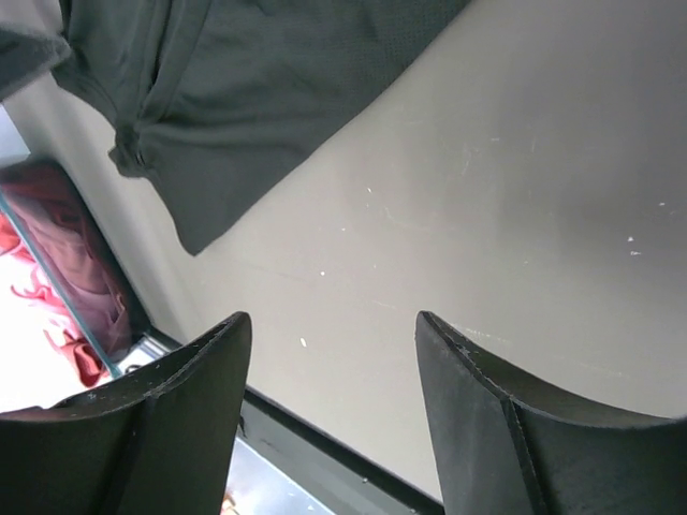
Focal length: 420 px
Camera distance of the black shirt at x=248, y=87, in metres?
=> 0.217 m
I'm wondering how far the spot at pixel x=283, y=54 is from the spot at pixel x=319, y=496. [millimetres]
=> 487 mm
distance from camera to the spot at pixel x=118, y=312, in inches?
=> 24.2 in
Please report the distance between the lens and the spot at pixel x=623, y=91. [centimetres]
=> 11.9 cm
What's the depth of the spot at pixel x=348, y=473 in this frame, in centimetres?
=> 40.7 cm
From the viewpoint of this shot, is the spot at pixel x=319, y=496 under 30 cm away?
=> No
